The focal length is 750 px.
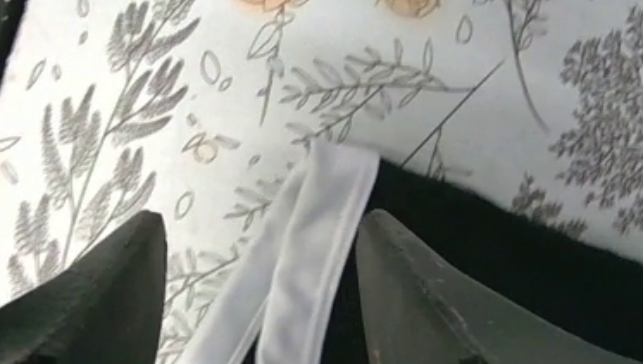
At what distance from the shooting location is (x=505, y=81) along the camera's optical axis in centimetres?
20.7

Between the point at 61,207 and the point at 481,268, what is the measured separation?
0.120 meters

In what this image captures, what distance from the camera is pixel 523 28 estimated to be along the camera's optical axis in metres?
0.205

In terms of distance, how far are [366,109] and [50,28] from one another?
0.092 meters

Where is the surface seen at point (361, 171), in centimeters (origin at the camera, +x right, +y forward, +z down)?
(1.1, 20.9, -0.3)

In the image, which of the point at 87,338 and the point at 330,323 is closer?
the point at 87,338

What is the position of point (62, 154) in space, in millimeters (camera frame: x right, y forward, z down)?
(-75, 209, -8)

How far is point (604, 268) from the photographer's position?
0.694 feet

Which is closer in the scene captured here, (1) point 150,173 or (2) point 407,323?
(2) point 407,323

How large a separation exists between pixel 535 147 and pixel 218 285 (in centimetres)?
9.6

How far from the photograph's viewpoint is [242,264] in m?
0.213

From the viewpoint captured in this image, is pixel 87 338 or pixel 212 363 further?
pixel 212 363

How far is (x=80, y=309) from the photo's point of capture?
9.2 centimetres

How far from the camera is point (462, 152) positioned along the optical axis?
20.9 cm

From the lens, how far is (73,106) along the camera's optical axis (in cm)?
20.8

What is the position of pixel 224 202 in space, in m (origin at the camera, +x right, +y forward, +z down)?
(-0.028, 0.211, 0.006)

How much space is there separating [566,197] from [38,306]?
15.6cm

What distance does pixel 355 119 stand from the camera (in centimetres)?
20.8

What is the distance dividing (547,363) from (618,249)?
147 mm

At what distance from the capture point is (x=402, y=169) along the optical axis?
0.687ft

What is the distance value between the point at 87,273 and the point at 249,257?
10.7 centimetres
